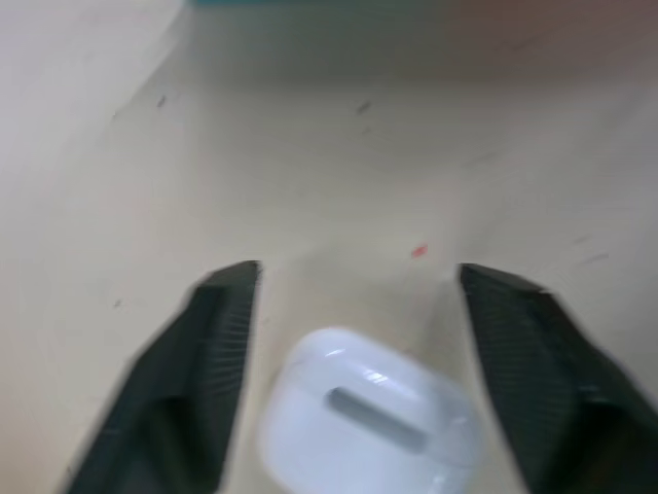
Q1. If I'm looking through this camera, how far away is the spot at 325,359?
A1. 11.1 cm

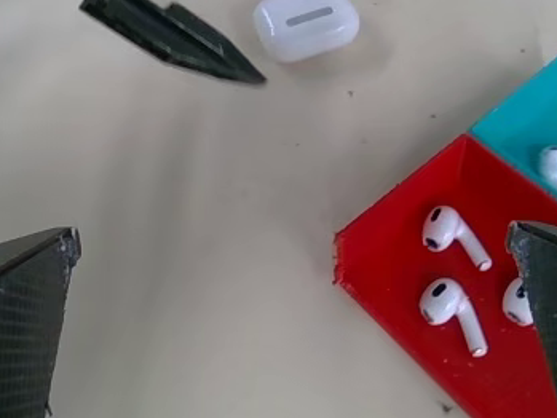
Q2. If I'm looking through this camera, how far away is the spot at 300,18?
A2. 33.6 cm

